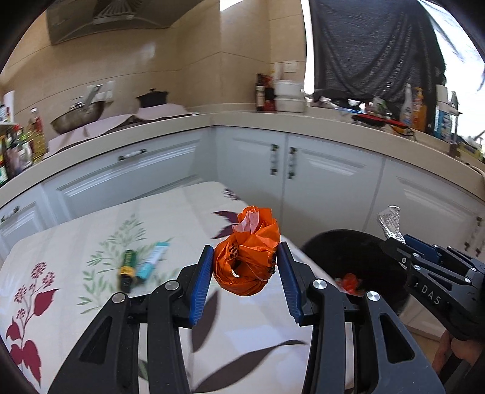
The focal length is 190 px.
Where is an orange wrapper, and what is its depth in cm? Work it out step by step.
Location: (246, 253)
Endpoints: (217, 245), (274, 255)
Span in the image = √((274 - 217)² + (255 - 245)²) = 58 px
Actual span ≈ 3.5 cm
Distance from the camera = focal length × actual span / span in the image = 190 × 3.5 / 58 = 11.5 cm
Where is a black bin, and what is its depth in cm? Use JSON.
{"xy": [341, 252], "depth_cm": 42.6}
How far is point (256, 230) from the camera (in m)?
0.117
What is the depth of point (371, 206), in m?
0.488
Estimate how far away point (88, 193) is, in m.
0.502
